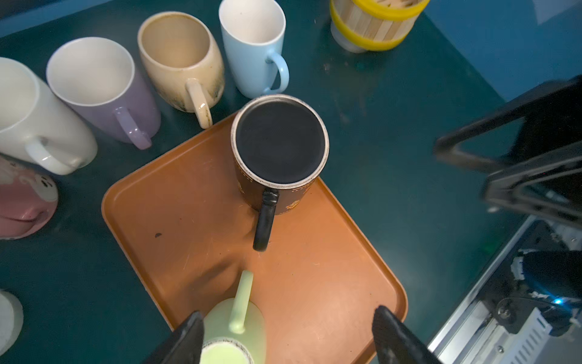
<question>Do I correct left or right to get aligned with the orange tray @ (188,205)?
a. right
b. left</question>
<answer>b</answer>
<question>Where does the upside-down pale green mug sit laterally compared with the fingertips?
a. 5 centimeters to the left
b. 5 centimeters to the right</question>
<answer>a</answer>
<question>Can you tell how far the upside-down pale green mug is from the camera?
a. 27 centimeters
b. 18 centimeters</question>
<answer>b</answer>
<question>Along the approach direction, how far is the orange tray past the fingertips?
a. 19 centimeters
b. 33 centimeters</question>
<answer>a</answer>
<question>How far up or down in the gripper frame must the TCP shift to be aligned with the upside-down pale green mug?
a. 9 centimeters up
b. 9 centimeters down</question>
<answer>b</answer>
